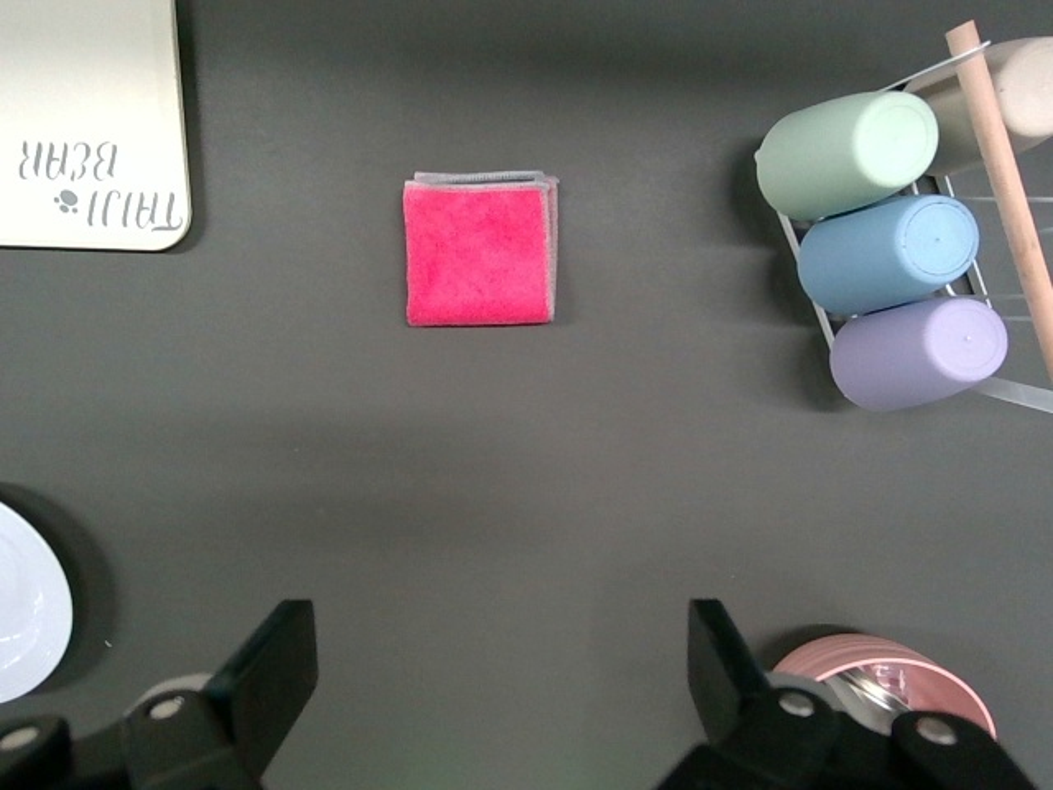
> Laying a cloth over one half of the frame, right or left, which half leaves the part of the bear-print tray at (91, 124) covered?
left
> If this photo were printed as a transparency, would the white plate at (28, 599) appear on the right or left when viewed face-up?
left
